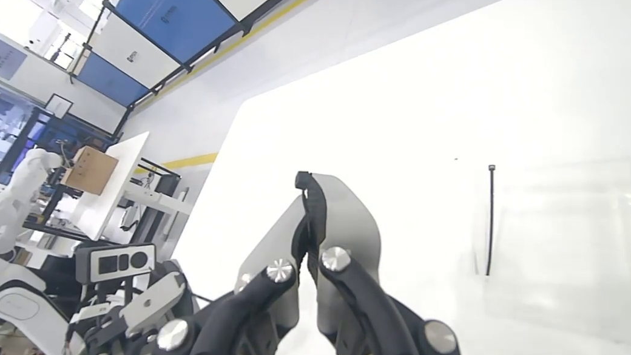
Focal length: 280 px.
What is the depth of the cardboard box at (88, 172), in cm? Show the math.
Real size ≈ 23.8 cm
Opposite edges: (80, 190), (99, 151)
Size in pixels = √((99 - 80)² + (190 - 151)²) = 43 px
Depth = focal length · real size / size in pixels = 280 · 23.8 / 43 = 155.0 cm
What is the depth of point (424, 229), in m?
0.29
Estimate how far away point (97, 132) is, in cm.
455.1
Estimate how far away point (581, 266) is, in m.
0.20
